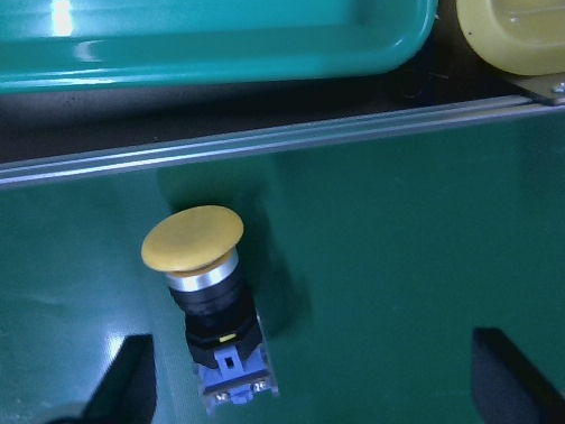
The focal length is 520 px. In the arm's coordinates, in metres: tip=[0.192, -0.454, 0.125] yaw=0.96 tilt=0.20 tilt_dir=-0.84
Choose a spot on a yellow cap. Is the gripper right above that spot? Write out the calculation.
Yellow cap: pixel (193, 238)
Going straight down, the gripper lands at: (306, 254)
Gap right in the image ≈ -0.043 m
Gap up in the image ≈ 0.018 m
Image right, in the arm's axes = (cos(yaw), sin(yaw)) = (cos(0.96), sin(0.96)) = (0.574, 0.819)
Image up, in the arm's axes = (-sin(yaw), cos(yaw)) = (-0.819, 0.574)
Move = gap right × image right + gap up × image up = -0.043 × (0.574, 0.819) + 0.018 × (-0.819, 0.574) = (-0.039, -0.025) m
Goal = tip + move = (0.192, -0.454) + (-0.039, -0.025) = (0.153, -0.479) m
Distance to move = √((-0.039)² + (-0.025)²) = 0.046 m
Lined up (within 0.02 m)? 0.046 ≥ 0.02, so no
